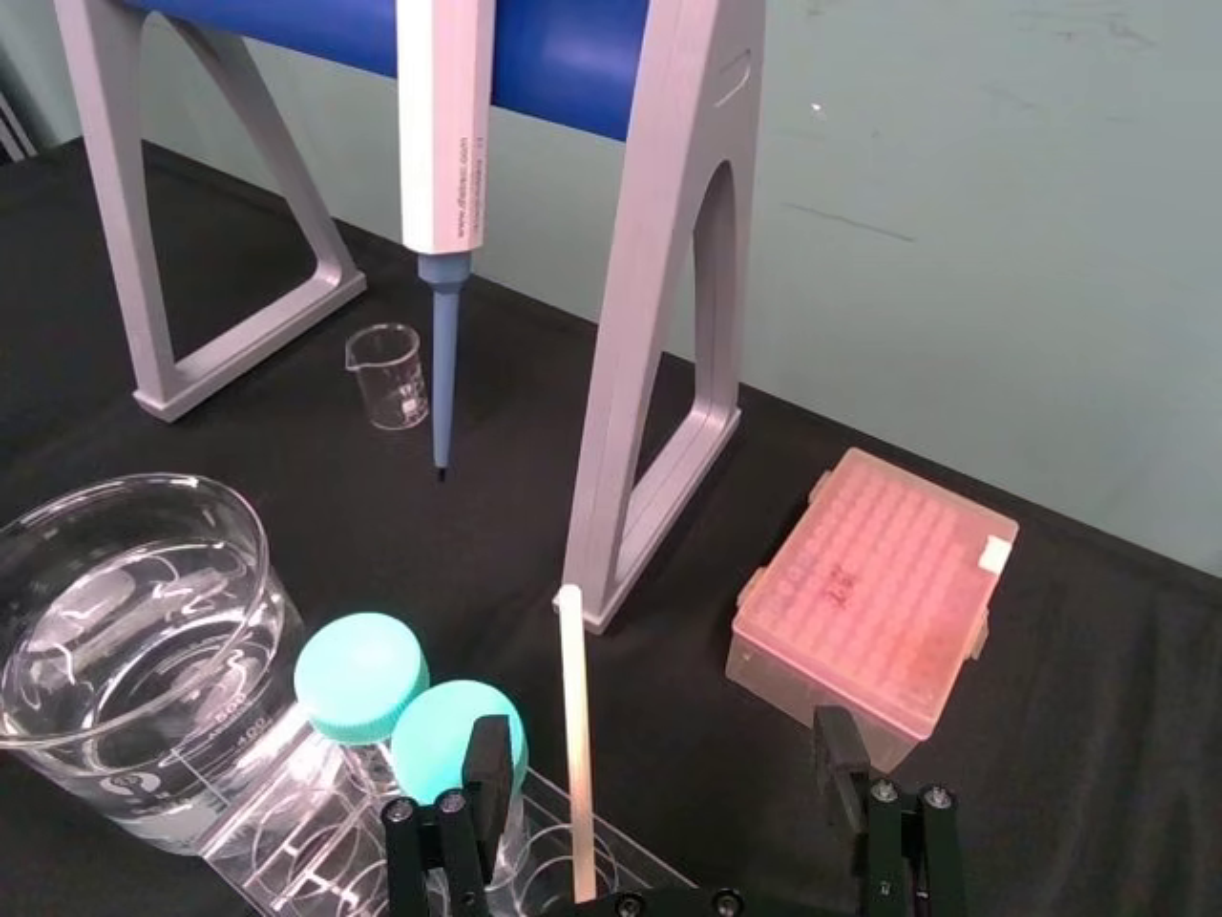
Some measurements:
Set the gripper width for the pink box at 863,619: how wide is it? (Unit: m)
0.082
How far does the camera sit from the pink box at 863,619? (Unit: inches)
11.9
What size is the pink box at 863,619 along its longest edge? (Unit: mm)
125
